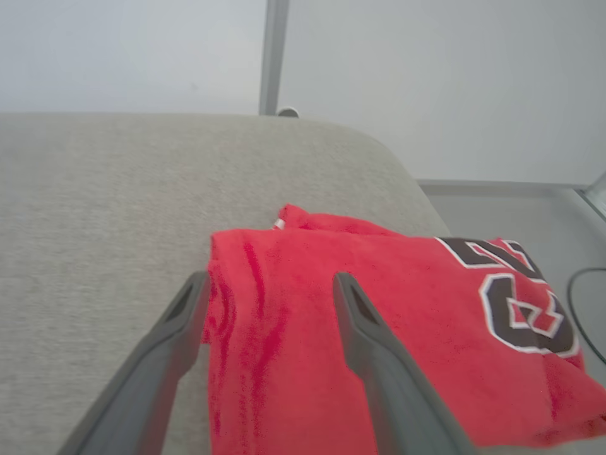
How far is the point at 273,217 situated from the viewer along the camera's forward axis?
0.819 feet

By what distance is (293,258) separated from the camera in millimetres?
189

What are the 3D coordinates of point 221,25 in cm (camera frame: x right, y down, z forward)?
(-11.3, -28.3, 42.2)

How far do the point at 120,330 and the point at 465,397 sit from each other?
0.177 meters

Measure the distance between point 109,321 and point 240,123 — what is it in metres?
0.257

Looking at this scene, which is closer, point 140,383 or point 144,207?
point 140,383

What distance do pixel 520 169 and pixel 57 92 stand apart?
104.2 centimetres

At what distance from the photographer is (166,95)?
46.6 cm

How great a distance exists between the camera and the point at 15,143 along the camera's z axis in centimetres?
24.7

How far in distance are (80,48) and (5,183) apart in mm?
282

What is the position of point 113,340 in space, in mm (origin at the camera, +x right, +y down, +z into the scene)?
(-102, 61, 157)

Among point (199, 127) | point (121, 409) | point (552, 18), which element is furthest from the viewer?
point (552, 18)

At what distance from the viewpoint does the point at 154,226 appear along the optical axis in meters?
0.214

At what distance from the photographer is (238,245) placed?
0.188 metres

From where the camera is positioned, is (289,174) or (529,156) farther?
(529,156)

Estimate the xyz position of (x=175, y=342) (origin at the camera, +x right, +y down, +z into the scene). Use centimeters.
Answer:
(-3.2, 2.9, 7.6)

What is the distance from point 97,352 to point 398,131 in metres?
0.659

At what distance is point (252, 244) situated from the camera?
191mm

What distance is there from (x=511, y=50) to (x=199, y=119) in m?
0.605

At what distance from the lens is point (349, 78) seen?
0.557m

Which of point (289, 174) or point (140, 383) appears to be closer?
point (140, 383)

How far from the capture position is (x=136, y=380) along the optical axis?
6.4cm

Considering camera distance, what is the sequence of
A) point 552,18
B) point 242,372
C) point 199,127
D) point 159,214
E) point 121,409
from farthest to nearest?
point 552,18 → point 199,127 → point 159,214 → point 242,372 → point 121,409
